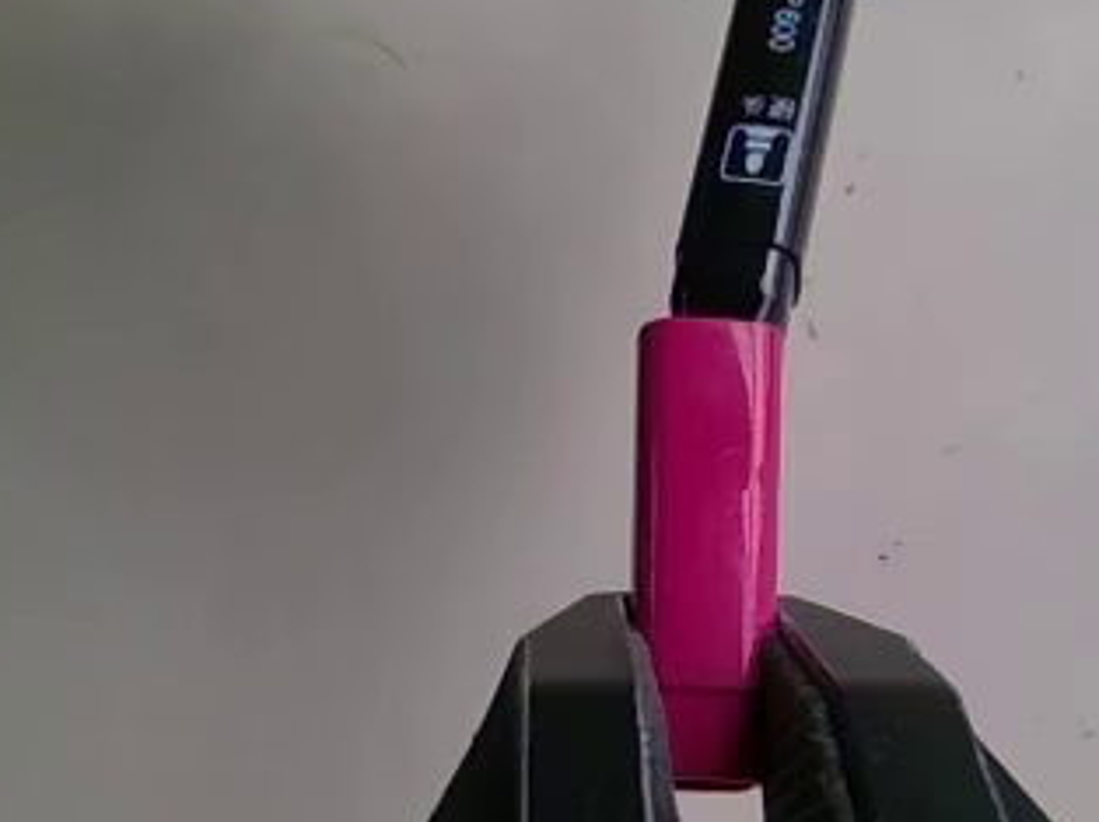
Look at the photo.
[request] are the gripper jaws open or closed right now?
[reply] They're closed on the bright pink piece.
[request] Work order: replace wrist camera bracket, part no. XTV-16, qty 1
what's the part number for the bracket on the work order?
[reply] The part number is XTV-16.
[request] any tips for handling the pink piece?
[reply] Grip it firmly but gently by its sides, since the glossy surface could slip.
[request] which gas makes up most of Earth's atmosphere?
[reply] Nitrogen
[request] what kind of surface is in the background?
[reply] It's a plain, pale grey surface with a few small dark specks on it.
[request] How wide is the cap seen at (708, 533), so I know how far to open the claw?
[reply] 0.010 m.
